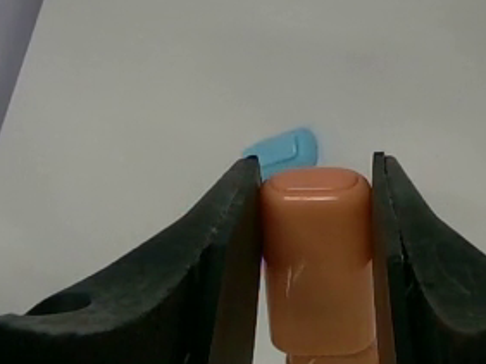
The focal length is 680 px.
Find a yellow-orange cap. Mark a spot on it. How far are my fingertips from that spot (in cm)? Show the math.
Where the fingertips would meet: pixel (318, 176), depth ≈ 14.9 cm
Yellow-orange cap: pixel (314, 207), depth ≈ 13.8 cm
Ahead = object depth - fingertip depth = 13.8 - 14.9 = -1.1 cm
Right of the fingertips ≈ -0.1 cm
Down from the fingertips ≈ 0.5 cm
Distance = √(ahead² + right² + down²) = √((-1.1)² + (-0.1)² + 0.5²) = 1.2 cm
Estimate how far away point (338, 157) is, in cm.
38.9
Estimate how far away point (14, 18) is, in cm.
64.3
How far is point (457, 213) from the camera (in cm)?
33.8
